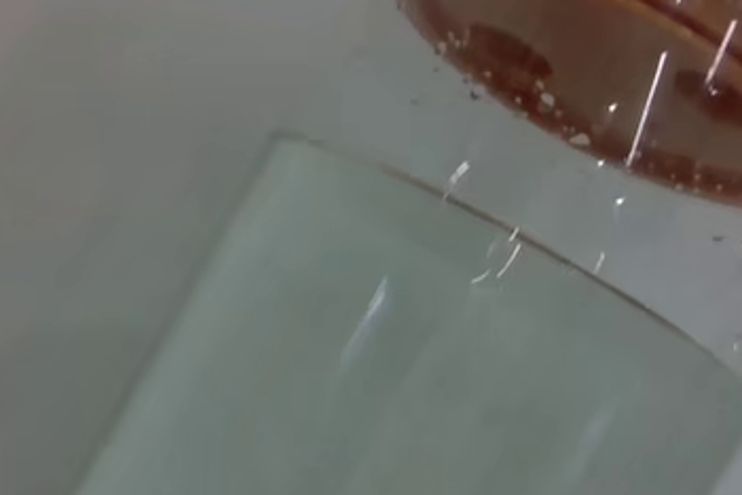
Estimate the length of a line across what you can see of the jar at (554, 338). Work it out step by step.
True size ≈ 13.3 cm
Opposite edges: (258, 164), (737, 446)
Size in pixels = √((737 - 258)² + (446 - 164)²) = 556 px
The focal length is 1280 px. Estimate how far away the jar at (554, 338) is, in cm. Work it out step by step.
Depth = focal length × true size / size in pixels = 1280 × 13.3 / 556 = 30.6 cm
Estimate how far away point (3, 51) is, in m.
0.403
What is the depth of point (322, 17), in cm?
44.5
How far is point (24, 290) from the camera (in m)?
0.430
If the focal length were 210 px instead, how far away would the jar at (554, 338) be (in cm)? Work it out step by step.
Depth = focal length × true size / size in pixels = 210 × 13.3 / 556 = 5.0 cm
